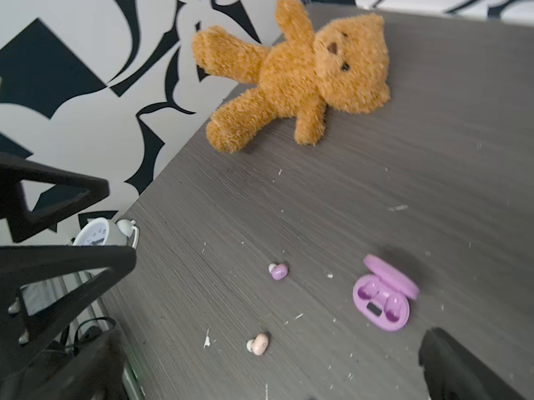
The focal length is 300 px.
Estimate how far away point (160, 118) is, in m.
0.667
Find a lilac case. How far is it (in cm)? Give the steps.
Position in the image: (381, 292)
Endpoints: (368, 318), (398, 270)
Span in the image = √((398 − 368)² + (318 − 270)²) = 57 px
Physical span ≈ 6.1 cm
Distance = focal length × physical span ÷ span in the image = 300 × 6.1 ÷ 57 = 32.1 cm
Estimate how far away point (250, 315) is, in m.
0.395
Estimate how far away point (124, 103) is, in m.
0.607
